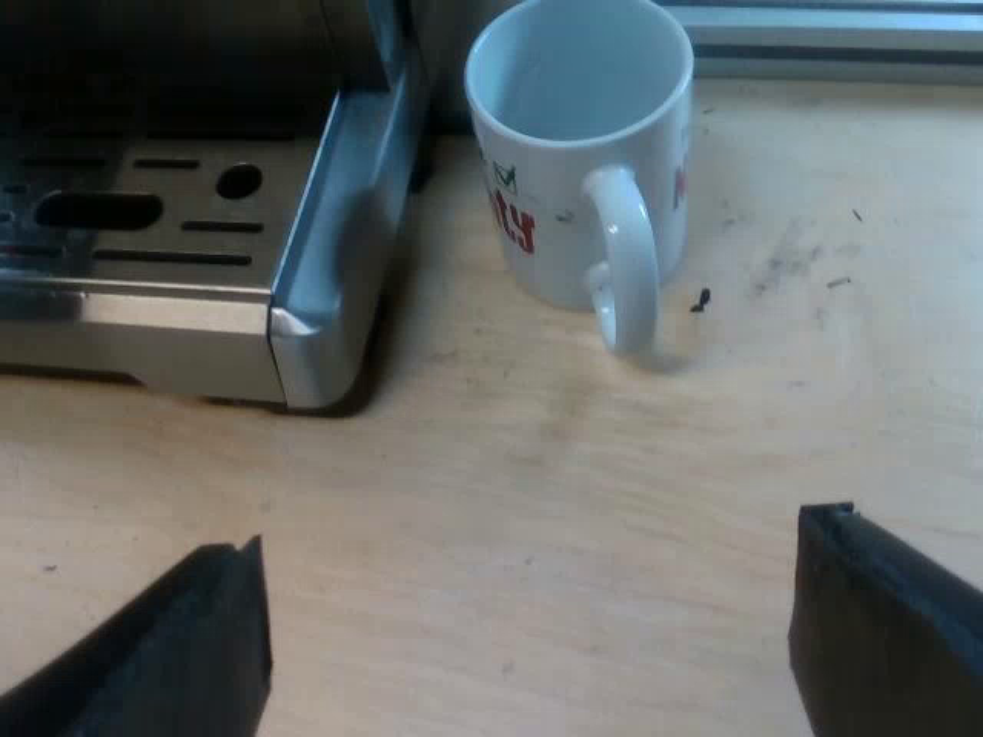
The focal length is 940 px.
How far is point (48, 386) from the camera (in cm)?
41.4
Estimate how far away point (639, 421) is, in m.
0.369
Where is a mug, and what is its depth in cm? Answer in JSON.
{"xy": [572, 148], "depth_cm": 31.7}
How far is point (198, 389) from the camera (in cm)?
38.5
